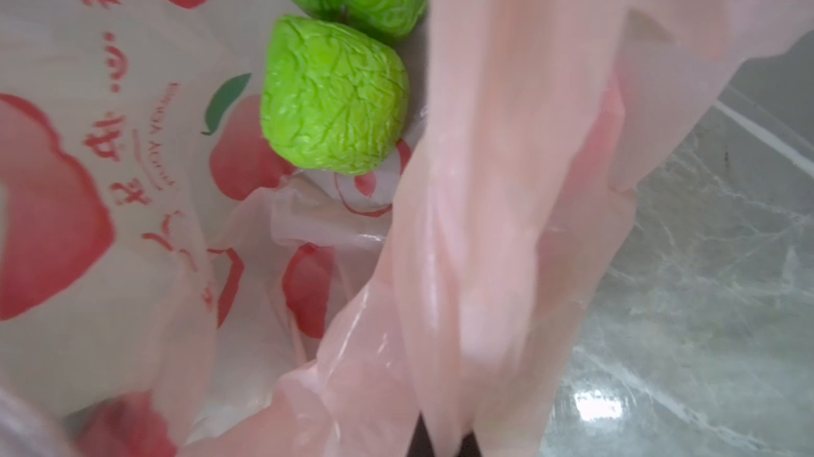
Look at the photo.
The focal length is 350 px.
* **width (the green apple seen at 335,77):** 6 cm
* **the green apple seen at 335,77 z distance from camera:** 14 cm
